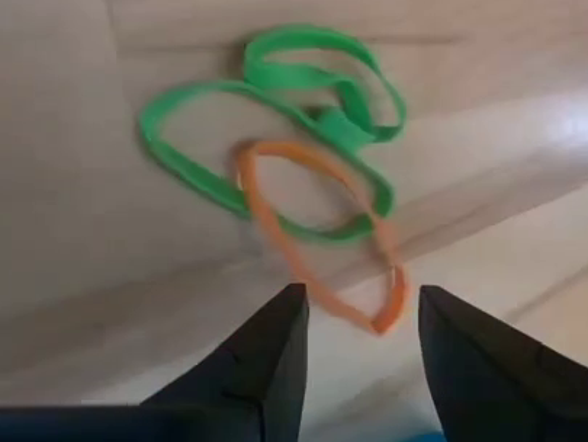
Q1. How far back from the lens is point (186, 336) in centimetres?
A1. 12.0 centimetres.

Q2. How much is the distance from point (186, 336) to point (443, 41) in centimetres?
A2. 12.2 centimetres.

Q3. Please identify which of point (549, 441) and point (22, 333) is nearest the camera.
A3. Point (549, 441).

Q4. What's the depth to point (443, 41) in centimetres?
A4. 15.4 centimetres.

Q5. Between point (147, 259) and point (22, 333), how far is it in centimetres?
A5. 2.9 centimetres.

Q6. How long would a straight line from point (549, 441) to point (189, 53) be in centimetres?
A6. 10.2 centimetres.

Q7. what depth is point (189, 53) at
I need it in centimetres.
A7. 11.0 centimetres.

